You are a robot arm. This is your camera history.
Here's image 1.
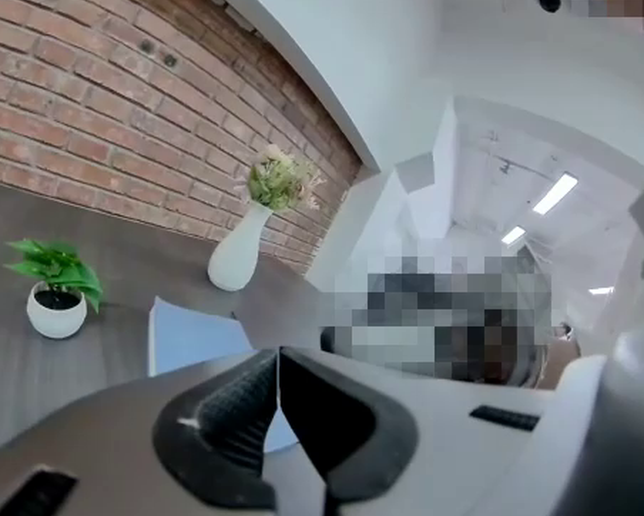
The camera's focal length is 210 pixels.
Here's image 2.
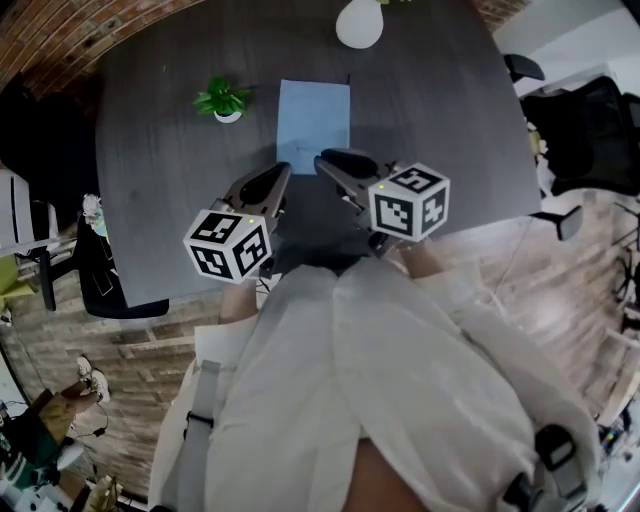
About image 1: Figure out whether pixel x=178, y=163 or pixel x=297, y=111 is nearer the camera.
pixel x=178, y=163
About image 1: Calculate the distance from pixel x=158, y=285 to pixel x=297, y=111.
790 millimeters
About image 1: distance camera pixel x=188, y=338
245 millimeters
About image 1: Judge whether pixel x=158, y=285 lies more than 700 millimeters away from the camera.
no
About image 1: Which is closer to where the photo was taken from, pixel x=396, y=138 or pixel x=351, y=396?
pixel x=351, y=396
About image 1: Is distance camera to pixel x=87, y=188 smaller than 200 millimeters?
no
